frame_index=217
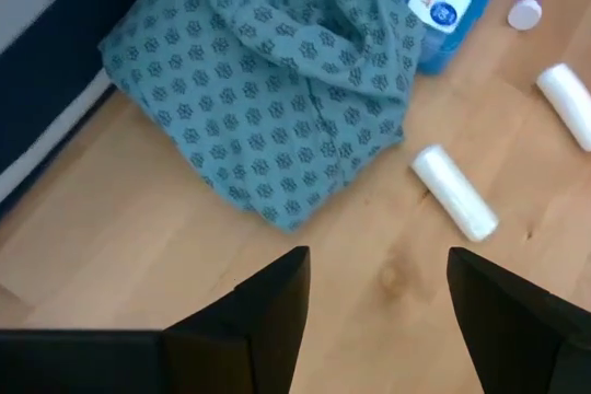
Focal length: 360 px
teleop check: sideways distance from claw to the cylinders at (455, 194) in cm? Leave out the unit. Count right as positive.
+7.6
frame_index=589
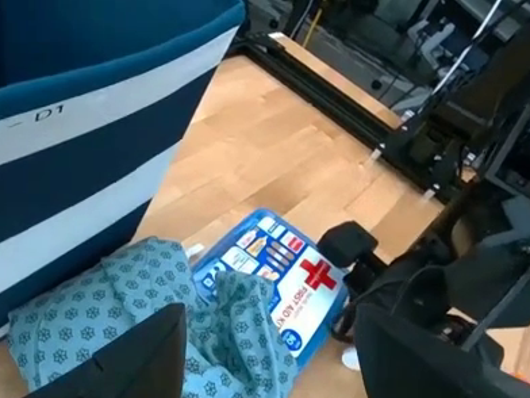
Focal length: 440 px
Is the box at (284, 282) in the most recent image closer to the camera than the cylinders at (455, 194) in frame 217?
No.
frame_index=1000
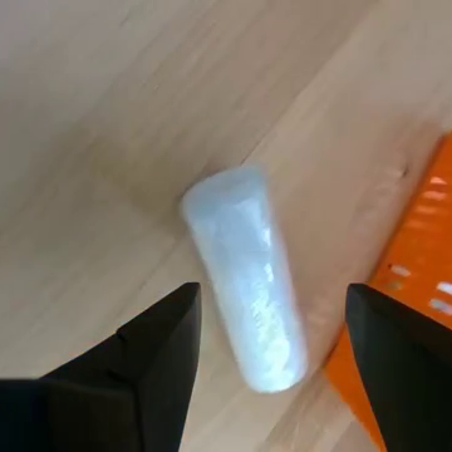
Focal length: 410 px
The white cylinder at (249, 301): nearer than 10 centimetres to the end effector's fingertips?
Yes.
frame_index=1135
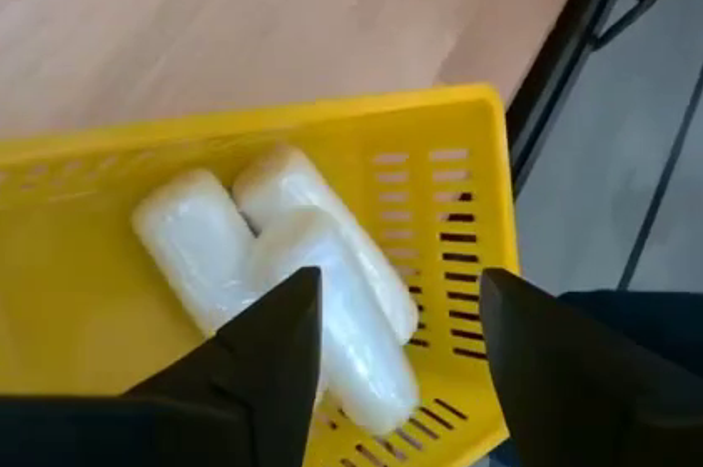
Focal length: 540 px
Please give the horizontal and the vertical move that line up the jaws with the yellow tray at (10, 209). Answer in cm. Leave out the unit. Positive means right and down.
[-10.2, -0.2]
